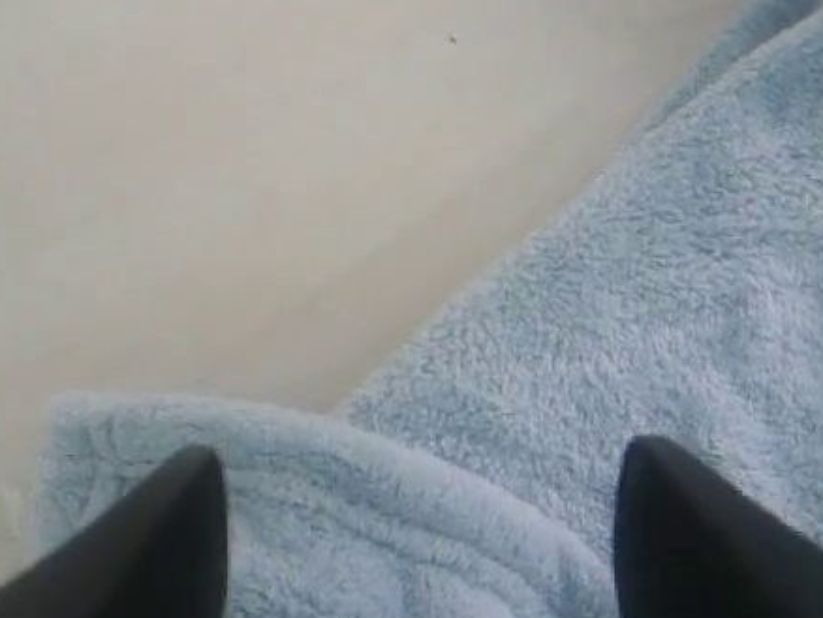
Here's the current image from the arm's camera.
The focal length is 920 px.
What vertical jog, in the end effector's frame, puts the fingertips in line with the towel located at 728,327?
0.023 metres down.
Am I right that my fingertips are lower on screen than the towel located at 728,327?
Yes.
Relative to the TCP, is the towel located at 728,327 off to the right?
yes
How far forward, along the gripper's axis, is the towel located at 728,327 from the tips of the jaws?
0.135 metres forward.
